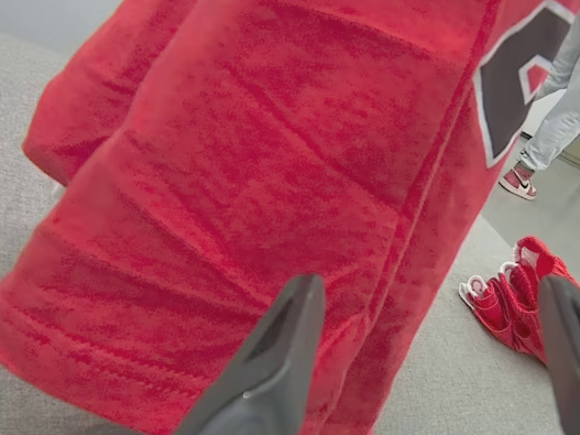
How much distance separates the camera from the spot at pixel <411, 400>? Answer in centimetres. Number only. 33.2
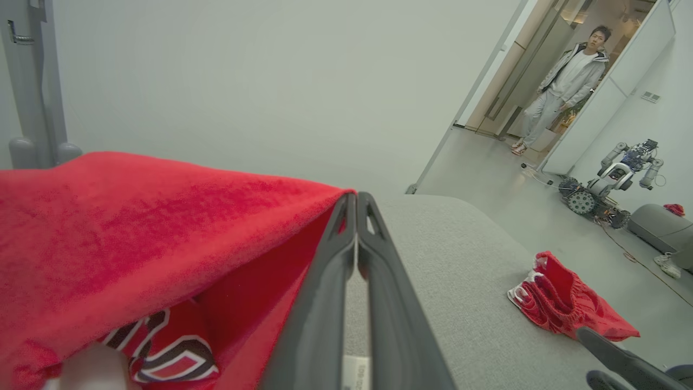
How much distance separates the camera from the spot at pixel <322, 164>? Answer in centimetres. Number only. 73.0
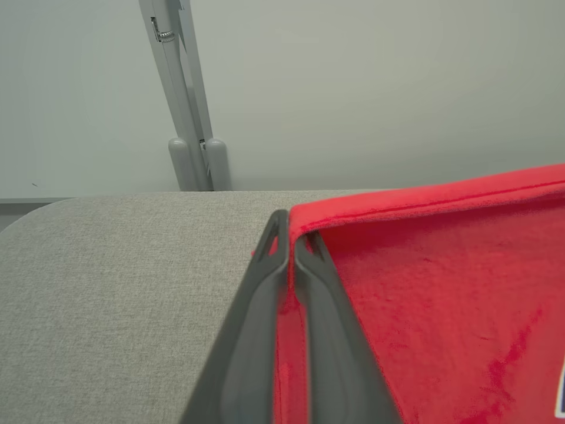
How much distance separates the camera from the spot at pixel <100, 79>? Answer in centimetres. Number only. 42.0
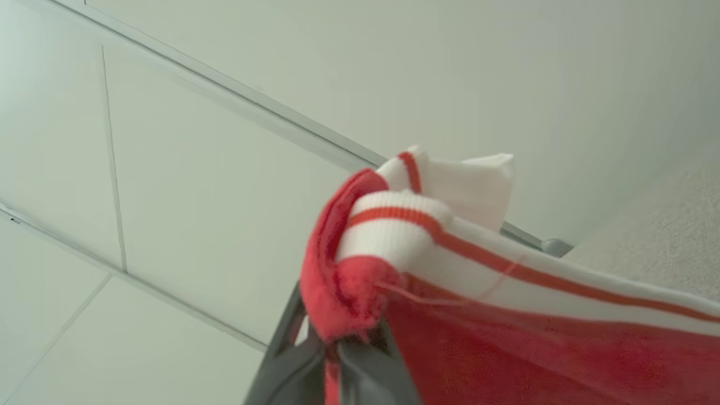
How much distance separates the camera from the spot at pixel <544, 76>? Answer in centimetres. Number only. 66.3
